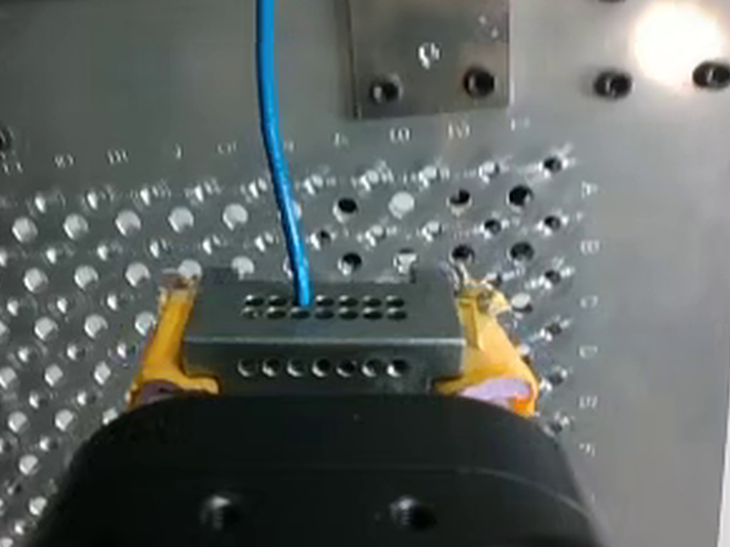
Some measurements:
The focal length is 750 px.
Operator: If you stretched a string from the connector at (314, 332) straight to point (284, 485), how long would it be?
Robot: Estimated: 1.9 in.
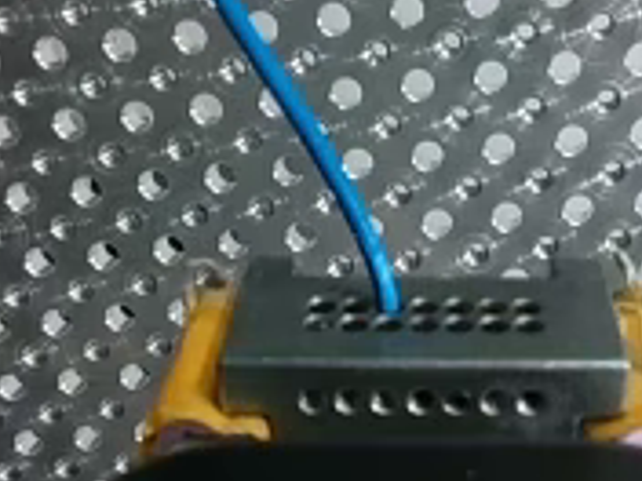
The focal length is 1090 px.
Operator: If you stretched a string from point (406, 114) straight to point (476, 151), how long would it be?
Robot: Estimated: 0.9 in.
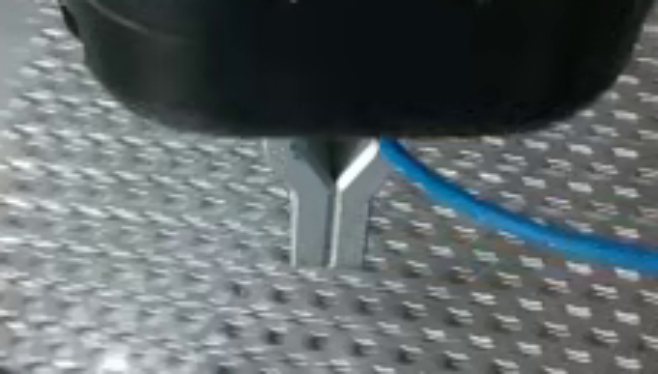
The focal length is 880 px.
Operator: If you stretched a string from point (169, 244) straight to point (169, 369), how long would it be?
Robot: Estimated: 2.4 in.
